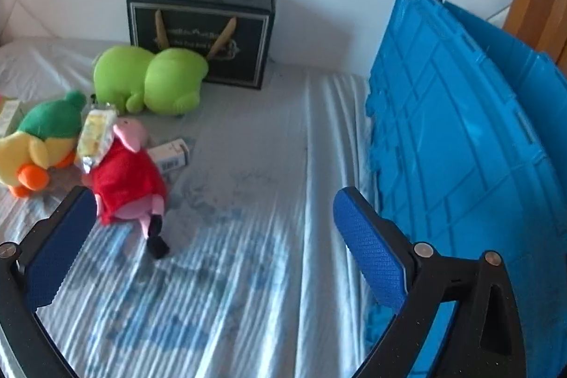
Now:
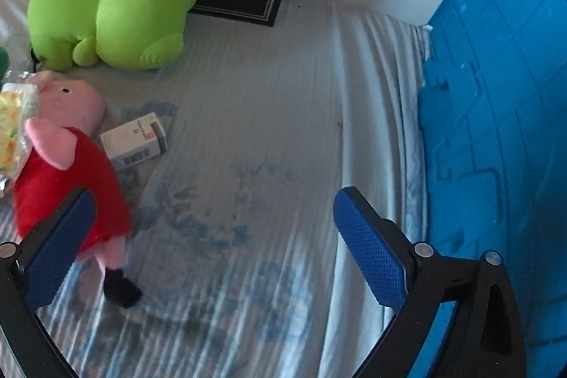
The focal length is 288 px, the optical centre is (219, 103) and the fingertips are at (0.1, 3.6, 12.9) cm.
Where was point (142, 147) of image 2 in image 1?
[174, 157]
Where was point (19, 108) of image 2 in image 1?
[103, 123]
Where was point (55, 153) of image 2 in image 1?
[132, 145]
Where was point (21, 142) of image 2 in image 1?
[104, 142]
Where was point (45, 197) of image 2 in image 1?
[121, 170]
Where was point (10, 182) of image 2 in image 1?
[94, 164]
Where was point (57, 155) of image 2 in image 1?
[133, 146]
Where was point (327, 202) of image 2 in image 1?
[297, 196]
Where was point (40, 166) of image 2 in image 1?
[117, 155]
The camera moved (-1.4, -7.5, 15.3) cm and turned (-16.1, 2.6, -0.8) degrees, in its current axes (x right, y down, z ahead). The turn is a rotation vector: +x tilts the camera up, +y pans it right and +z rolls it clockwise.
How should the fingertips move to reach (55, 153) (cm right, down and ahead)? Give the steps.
In image 1: (132, 145)
Lens distortion: large, but it mostly cancels out here
Corrected for the turn = (132, 145) rotated by (16.1, -2.6, 0.8) degrees = (118, 62)
Disparity in y = 62 - 153 = -91 px
Pixels from centre = 62 - 103 = -41 px
Depth = (focal length * move down - pixels from centre * move ahead) / disparity = (288 * (-7.5) - (-41) * 15.3) / (-91) = (-2160 - (-627.3)) / (-91) = -1532.7 / (-91) = 16.8 cm
Right of the camera: about -10.9 cm
Down from the camera: about 3.3 cm
From the fingertips = (right, down, depth) - fingertips = (-10.9, 3.3, 16.8) - (0.1, 3.6, 12.9) = (-11.0, -0.3, 3.9) cm
Between the fingers? no
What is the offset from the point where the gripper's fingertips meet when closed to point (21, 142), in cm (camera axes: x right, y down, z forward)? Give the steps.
In image 1: (104, 142)
Lens distortion: large, but it mostly cancels out here
Corrected for the turn = (104, 142) rotated by (16.1, -2.6, 0.8) degrees = (88, 59)
Disparity in y = 59 - 142 = -83 px
Pixels from centre = 59 - 103 = -44 px
Depth = (focal length * move down - pixels from centre * move ahead) / disparity = (288 * (-7.5) - (-44) * 15.3) / (-83) = (-2160 - (-673.2)) / (-83) = -1486.8 / (-83) = 17.9 cm
Right of the camera: about -14.9 cm
Down from the camera: about 2.9 cm
From the fingertips = (right, down, depth) - fingertips = (-14.9, 2.9, 17.9) - (0.1, 3.6, 12.9) = (-15.0, -0.7, 5.0) cm
Between the fingers? no
